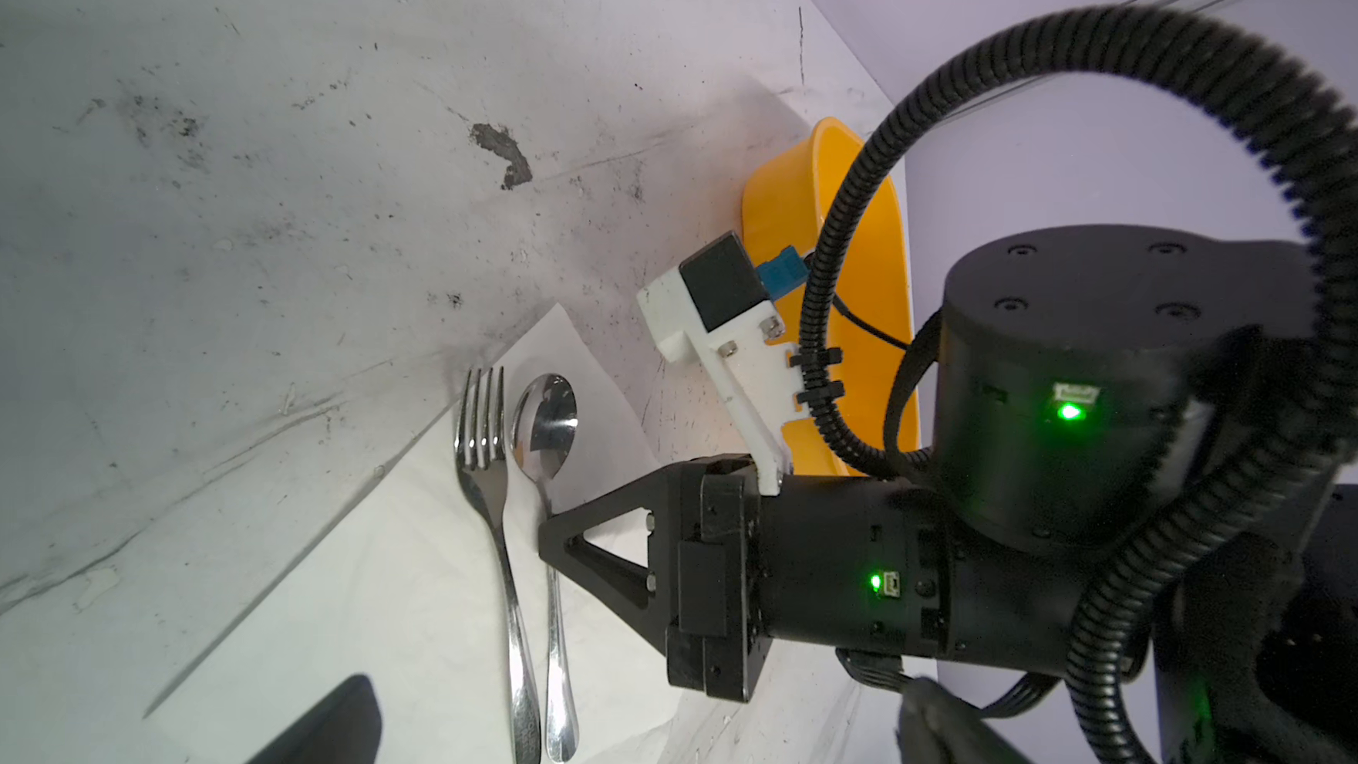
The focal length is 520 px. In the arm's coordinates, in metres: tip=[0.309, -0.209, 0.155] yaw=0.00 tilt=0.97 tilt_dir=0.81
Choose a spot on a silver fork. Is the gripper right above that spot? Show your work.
Silver fork: at (491, 516)
Going straight down, the gripper lands at: (374, 614)
Gap right in the image ~ 0.043 m
Gap up in the image ~ 0.032 m
Image right, in the arm's axes = (cos(yaw), sin(yaw)) = (cos(0.00), sin(0.00)) = (1.000, 0.000)
Image up, in the arm's axes = (-sin(yaw), cos(yaw)) = (0.000, 1.000)
Move = gap right * image right + gap up * image up = 0.043 * (1.000, 0.000) + 0.032 * (0.000, 1.000) = (0.043, 0.032) m
Goal = tip + move = (0.309, -0.209) + (0.043, 0.032) = (0.352, -0.177) m
Distance to move = sqrt(0.043**2 + 0.032**2) = 0.054 m
Lined up (within 0.02 m)? 0.054 >= 0.02, so no
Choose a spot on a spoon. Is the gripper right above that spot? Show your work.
Spoon: at (548, 427)
Going straight down, the gripper lands at: (374, 614)
Gap right in the image ~ 0.069 m
Gap up in the image ~ 0.070 m
Image right, in the arm's axes = (cos(yaw), sin(yaw)) = (cos(0.00), sin(0.00)) = (1.000, 0.000)
Image up, in the arm's axes = (-sin(yaw), cos(yaw)) = (0.000, 1.000)
Move = gap right * image right + gap up * image up = 0.069 * (1.000, 0.000) + 0.070 * (0.000, 1.000) = (0.069, 0.070) m
Goal = tip + move = (0.309, -0.209) + (0.069, 0.070) = (0.378, -0.139) m
Distance to move = sqrt(0.069**2 + 0.070**2) = 0.098 m
Lined up (within 0.02 m)? 0.098 >= 0.02, so no
